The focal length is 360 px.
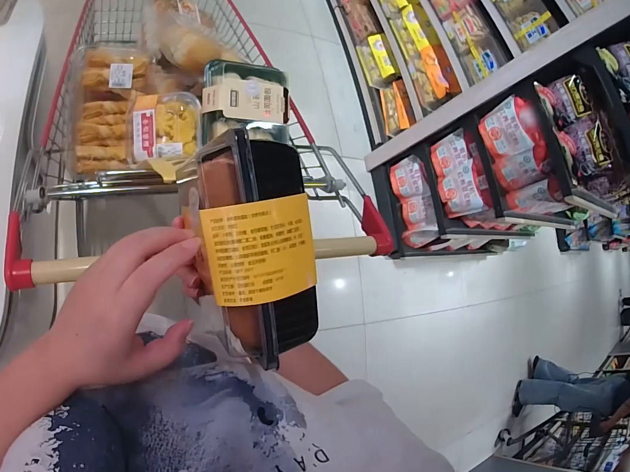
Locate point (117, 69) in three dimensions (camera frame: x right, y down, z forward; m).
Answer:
(-0.317, -0.301, 0.512)

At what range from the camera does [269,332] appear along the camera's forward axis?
0.738ft

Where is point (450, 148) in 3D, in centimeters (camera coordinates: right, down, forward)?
(60.7, -37.6, 147.7)

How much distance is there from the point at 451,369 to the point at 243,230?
200.9 centimetres

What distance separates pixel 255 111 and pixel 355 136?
4.546 ft

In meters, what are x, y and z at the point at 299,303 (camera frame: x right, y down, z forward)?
(-0.009, 0.044, 0.239)

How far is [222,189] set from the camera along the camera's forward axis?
8.69 inches

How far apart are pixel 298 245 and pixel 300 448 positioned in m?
0.141

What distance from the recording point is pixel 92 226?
1165 mm

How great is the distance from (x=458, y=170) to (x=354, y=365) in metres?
0.973

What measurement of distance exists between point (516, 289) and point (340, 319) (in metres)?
1.547

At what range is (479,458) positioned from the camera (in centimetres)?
185.0

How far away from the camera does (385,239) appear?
1.758 ft

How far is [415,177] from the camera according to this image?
1690 millimetres

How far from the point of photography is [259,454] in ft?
0.675

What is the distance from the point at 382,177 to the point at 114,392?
1689mm

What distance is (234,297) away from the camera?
0.719ft

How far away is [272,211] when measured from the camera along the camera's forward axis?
218mm
